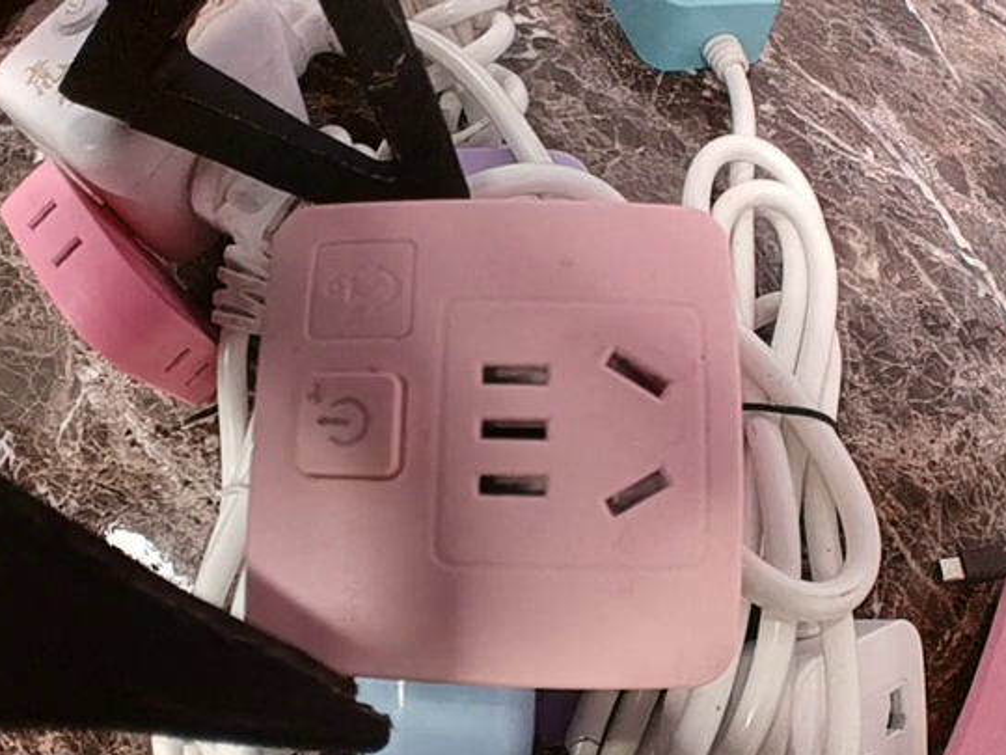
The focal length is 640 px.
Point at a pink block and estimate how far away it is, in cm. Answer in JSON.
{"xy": [494, 498], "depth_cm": 7.0}
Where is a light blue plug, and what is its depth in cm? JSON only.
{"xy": [669, 32], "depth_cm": 16.4}
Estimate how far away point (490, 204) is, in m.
0.076
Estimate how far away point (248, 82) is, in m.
0.122
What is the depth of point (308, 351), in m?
0.075
